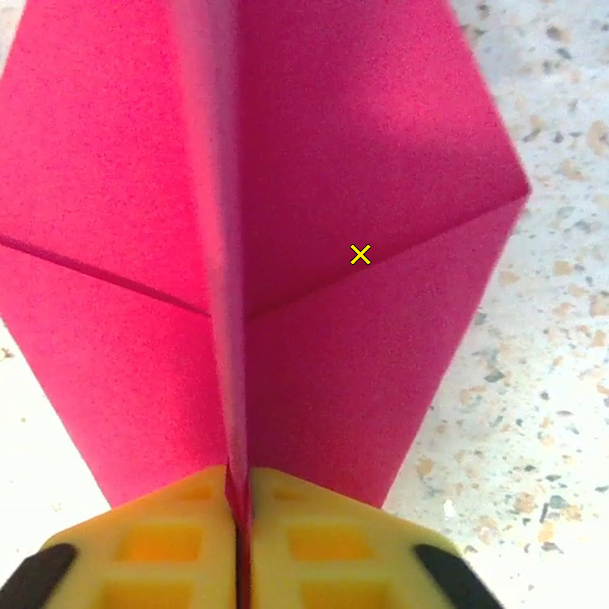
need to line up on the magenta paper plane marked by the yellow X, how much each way 0.021 meters to the right and 0.042 meters up
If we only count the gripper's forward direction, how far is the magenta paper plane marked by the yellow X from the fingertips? 0.014 meters
